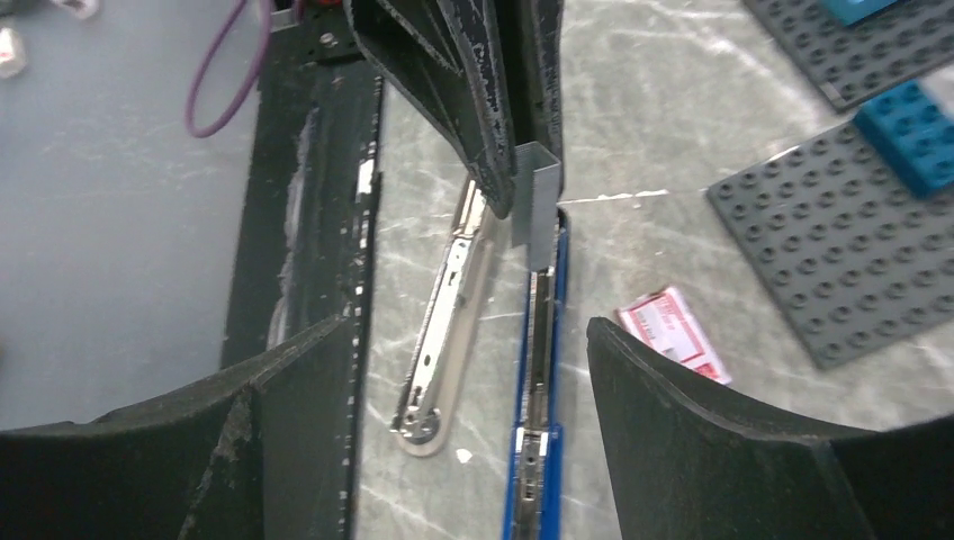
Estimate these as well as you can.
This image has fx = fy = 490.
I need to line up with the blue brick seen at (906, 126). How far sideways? Right 24.9 centimeters
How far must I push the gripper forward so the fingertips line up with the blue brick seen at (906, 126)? 16.2 centimeters
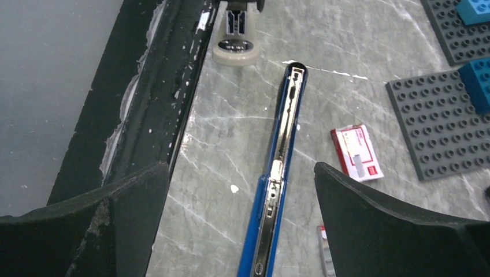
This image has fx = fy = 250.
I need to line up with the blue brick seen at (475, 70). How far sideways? Right 28.2 centimeters
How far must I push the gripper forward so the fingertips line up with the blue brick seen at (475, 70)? 17.8 centimeters
